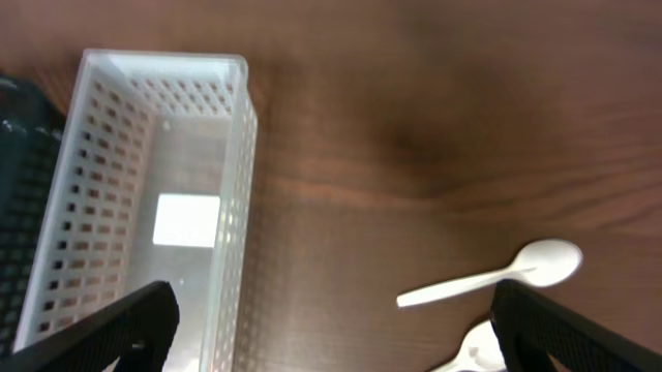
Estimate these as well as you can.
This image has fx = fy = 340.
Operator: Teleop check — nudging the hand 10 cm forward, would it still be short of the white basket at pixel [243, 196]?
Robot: yes
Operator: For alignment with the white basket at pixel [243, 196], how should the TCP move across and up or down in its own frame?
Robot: left 7.2 cm; down 5.6 cm
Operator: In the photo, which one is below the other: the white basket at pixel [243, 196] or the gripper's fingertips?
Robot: the gripper's fingertips
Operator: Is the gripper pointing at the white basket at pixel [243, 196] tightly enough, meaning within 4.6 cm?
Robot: no
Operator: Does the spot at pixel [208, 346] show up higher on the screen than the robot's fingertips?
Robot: no
